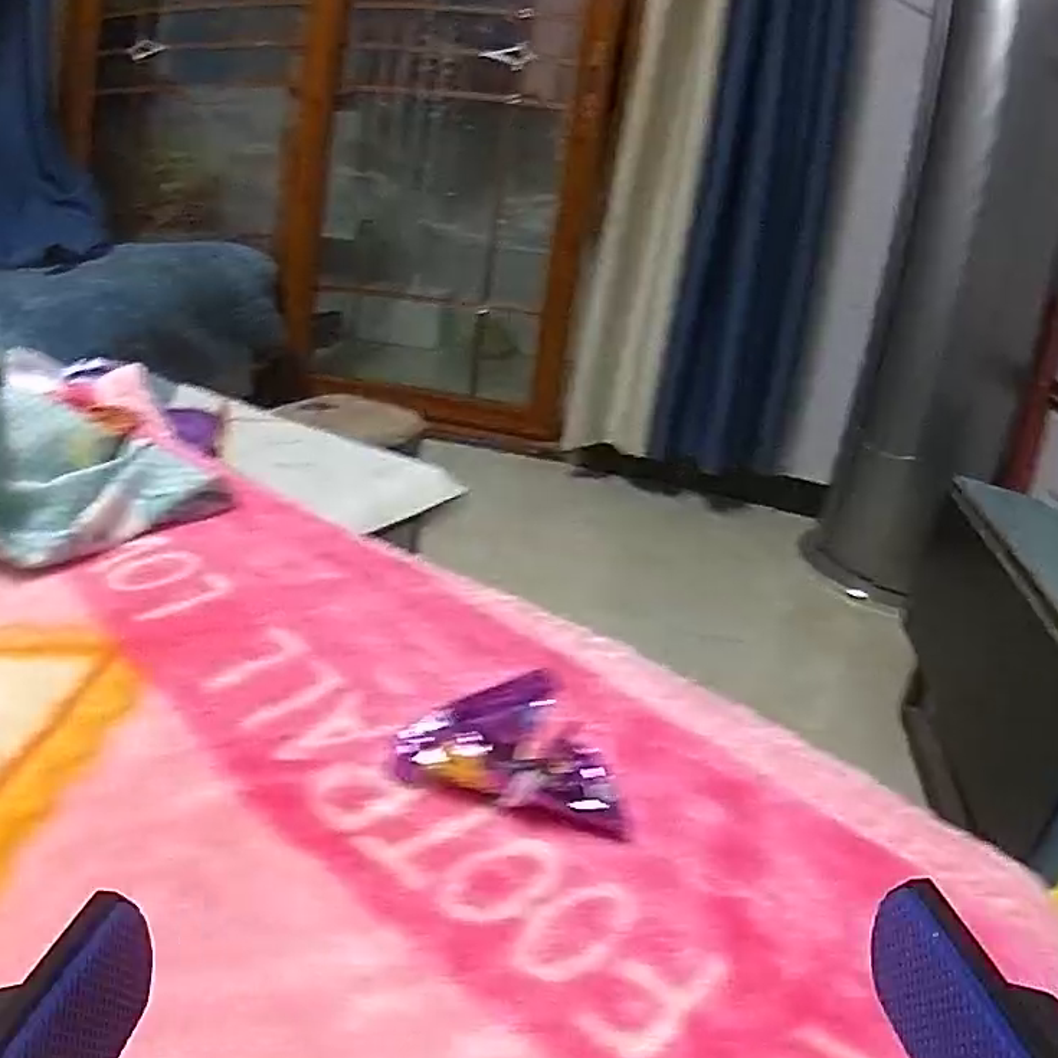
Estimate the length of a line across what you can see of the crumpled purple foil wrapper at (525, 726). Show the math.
Actual size ≈ 4.9 cm
Edge pixels: (504, 809), (540, 671)
Size in the image = √((540 − 504)² + (809 − 671)²) = 143 px
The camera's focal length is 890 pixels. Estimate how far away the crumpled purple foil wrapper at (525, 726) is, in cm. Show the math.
Distance = focal length × actual size / size in the image = 890 × 4.9 / 143 = 30.5 cm
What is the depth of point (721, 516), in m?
2.155
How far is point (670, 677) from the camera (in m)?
0.397
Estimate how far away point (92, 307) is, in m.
1.497
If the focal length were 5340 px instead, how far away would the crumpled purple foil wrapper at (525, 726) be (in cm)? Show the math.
Distance = focal length × actual size / size in the image = 5340 × 4.9 / 143 = 183.0 cm
